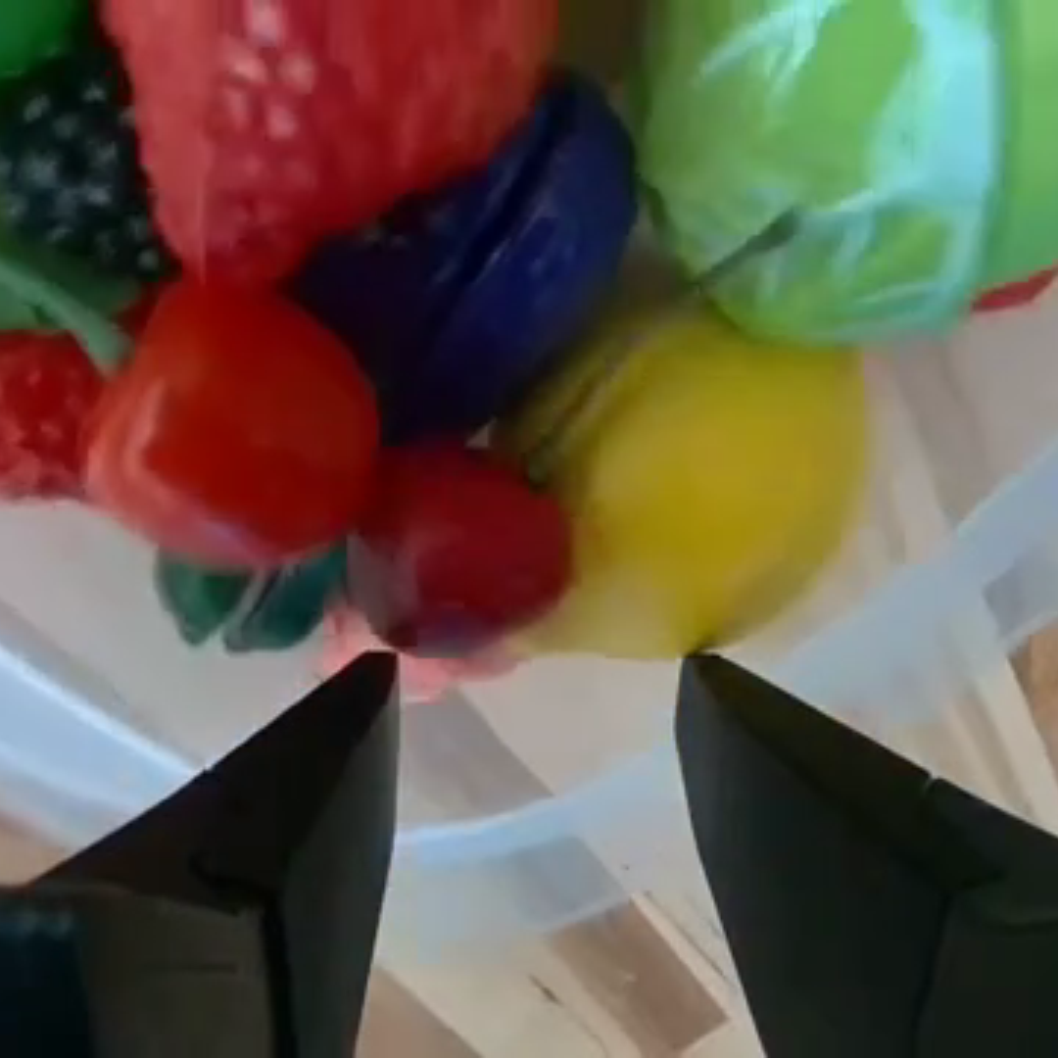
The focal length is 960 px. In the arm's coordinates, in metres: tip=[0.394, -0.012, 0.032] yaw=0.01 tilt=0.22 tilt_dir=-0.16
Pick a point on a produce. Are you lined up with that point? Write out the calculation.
Produce: pixel (404, 324)
Spot straight below the gripper: (479, 561)
Offset right in the image: about -0.015 m
Offset up in the image: about 0.042 m
Image right, in the arm's axes = (cos(yaw), sin(yaw)) = (cos(0.01), sin(0.01)) = (1.000, 0.010)
Image up, in the arm's axes = (-sin(yaw), cos(yaw)) = (-0.010, 1.000)
Move = offset right * image right + offset up * image up = -0.015 * (1.000, 0.010) + 0.042 * (-0.010, 1.000) = (-0.015, 0.042) m
New position = tip + move = (0.394, -0.012) + (-0.015, 0.042) = (0.379, 0.030) m
Distance to move = sqrt((-0.015)^2 + 0.042^2) = 0.045 m
Lined up (within 0.02 m)? 0.045 >= 0.02, so no
